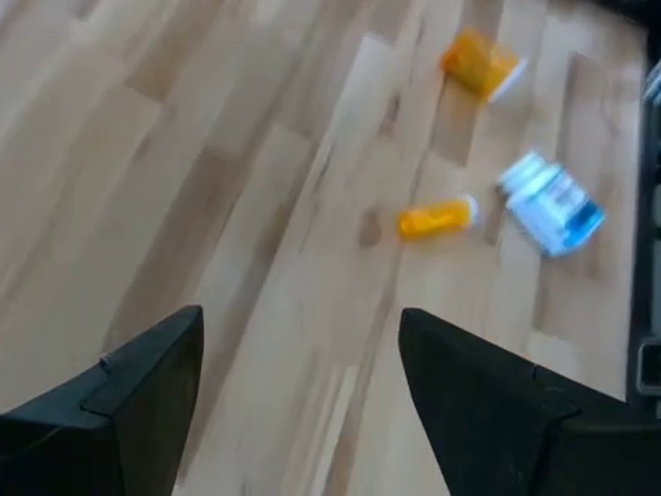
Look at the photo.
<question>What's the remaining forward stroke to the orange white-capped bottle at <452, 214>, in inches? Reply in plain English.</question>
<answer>Along the tool axis, the orange white-capped bottle at <452, 214> sits beyond the tool tip by 10.2 inches.</answer>
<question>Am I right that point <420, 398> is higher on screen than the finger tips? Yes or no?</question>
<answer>No.</answer>
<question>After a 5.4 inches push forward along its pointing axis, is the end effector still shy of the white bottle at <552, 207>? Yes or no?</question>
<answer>Yes</answer>
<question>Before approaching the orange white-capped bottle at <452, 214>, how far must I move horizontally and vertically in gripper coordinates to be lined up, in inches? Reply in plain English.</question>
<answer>To center the orange white-capped bottle at <452, 214> on the tool axis, the gripper moves 5.5 inches to the right and 1.6 inches down.</answer>
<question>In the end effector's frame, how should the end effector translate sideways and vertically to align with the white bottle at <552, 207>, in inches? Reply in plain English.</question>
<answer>To center the white bottle at <552, 207> on the tool axis, the gripper moves 8.8 inches to the right and 1.4 inches down.</answer>
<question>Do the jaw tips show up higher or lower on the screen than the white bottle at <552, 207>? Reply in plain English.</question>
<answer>In the picture, the jaw tips appear lower than the white bottle at <552, 207>.</answer>
